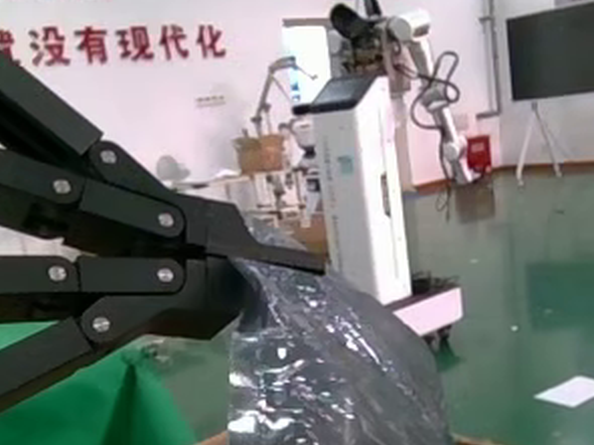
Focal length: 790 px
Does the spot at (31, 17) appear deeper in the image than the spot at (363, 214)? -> Yes.
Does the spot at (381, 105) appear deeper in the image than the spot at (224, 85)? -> No.
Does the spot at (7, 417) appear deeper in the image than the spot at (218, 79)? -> No.
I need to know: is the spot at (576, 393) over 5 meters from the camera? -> No.
